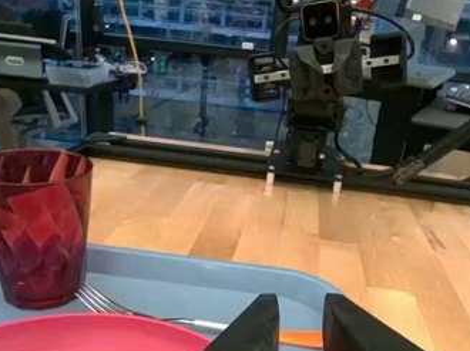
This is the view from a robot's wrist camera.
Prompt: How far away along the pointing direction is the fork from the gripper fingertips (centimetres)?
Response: Looks like 22.0 centimeters.

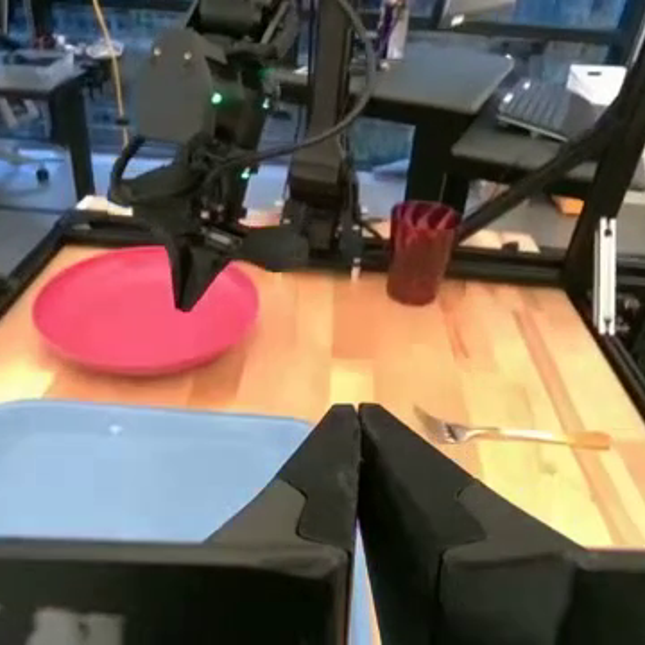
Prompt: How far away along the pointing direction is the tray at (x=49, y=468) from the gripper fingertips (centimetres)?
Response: Looks like 31.7 centimeters.

